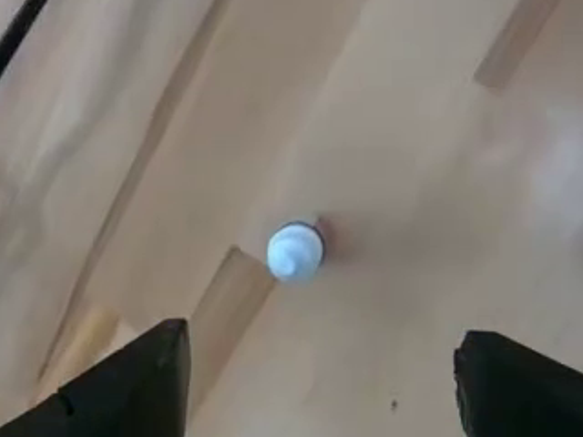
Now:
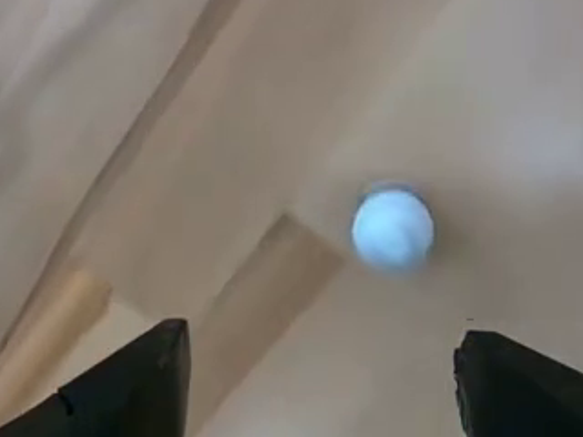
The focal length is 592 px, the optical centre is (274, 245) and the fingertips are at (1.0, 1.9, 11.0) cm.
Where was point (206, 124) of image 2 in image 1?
[168, 189]
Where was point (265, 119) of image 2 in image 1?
[208, 181]
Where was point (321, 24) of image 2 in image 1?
[239, 109]
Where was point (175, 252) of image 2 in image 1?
[159, 283]
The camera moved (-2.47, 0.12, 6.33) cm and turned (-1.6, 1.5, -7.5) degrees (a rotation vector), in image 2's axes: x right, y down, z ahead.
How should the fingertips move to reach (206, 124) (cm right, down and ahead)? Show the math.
In image 1: (168, 189)
Lens distortion: small
Without the rotation = (168, 189) rotated by (1.6, -1.5, 7.5) degrees = (161, 157)
Disparity in x = 161 − 206 = -45 px
Pixels from centre = 161 − 274 = -113 px
Depth = (focal length × move right − pixels from centre × move ahead) / disparity = (592 × (-2.47) − (-113) × 6.33) / (-45) = (-1462.24 − (-715.29)) / (-45) = -746.95 / (-45) = 16.6 cm
Right of the camera = (x − centre x) × depth / focal length = (206 − 274) × 16.6 / 592 = -1.9 cm
Down from the camera = (y − centre y) × depth / focal length = (124 − 245) × 16.6 / 592 = -3.4 cm
From the fingertips = (right, down, depth) − fingertips = (-1.9, -3.4, 16.6) − (1.0, 1.9, 11.0) = (-2.9, -5.3, 5.6) cm
Would the fingertips close on that exact spot? no
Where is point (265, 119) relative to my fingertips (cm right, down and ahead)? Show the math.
In image 1: (208, 181)
Lens distortion: small
Without the rotation = (208, 181) rotated by (1.6, -1.5, 7.5) degrees = (202, 155)
Disparity in x = 202 − 265 = -63 px
Pixels from centre = 202 − 274 = -72 px
Depth = (focal length × move right − pixels from centre × move ahead) / disparity = (592 × (-2.47) − (-72) × 6.33) / (-63) = (-1462.24 − (-455.76)) / (-63) = -1006.48 / (-63) = 16.0 cm
Right of the camera = (x − centre x) × depth / focal length = (265 − 274) × 16.0 / 592 = -0.2 cm
Down from the camera = (y − centre y) × depth / focal length = (119 − 245) × 16.0 / 592 = -3.4 cm
From the fingertips = (right, down, depth) − fingertips = (-0.2, -3.4, 16.0) − (1.0, 1.9, 11.0) = (-1.2, -5.3, 5.0) cm
Would the fingertips close on that exact spot? no
